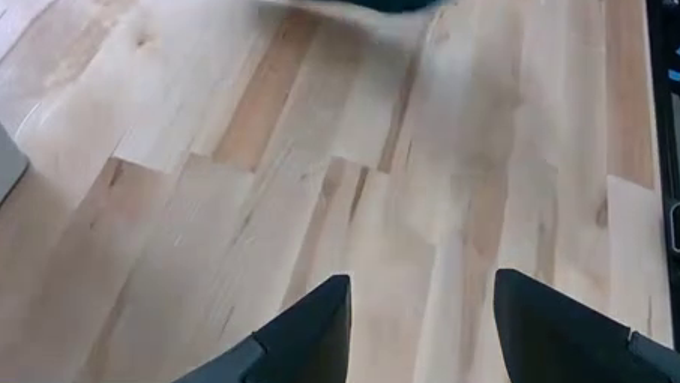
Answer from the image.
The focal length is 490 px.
Let me know the depth of the point at (511, 217).
Options: 31 in | 14 in | 21 in | 9 in

14 in

Can you tell how far the point at (189, 305) is from the camera?
Options: 2 in | 1 in | 11 in | 5 in

11 in

Measure the straight-line distance from the point at (122, 173) to the point at (189, 305).
Options: 6 in | 4 in | 2 in

4 in

